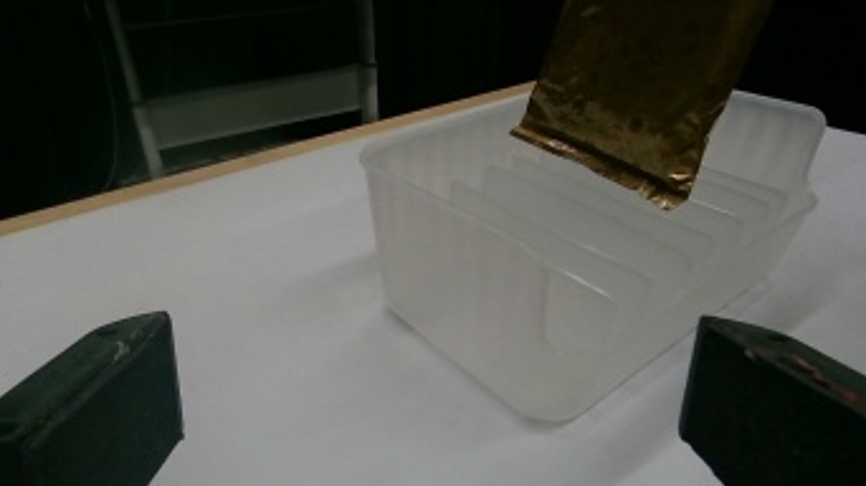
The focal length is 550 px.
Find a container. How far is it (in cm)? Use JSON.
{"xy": [495, 231], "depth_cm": 20.8}
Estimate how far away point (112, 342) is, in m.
0.081
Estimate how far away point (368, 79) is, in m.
1.805
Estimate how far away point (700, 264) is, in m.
0.250
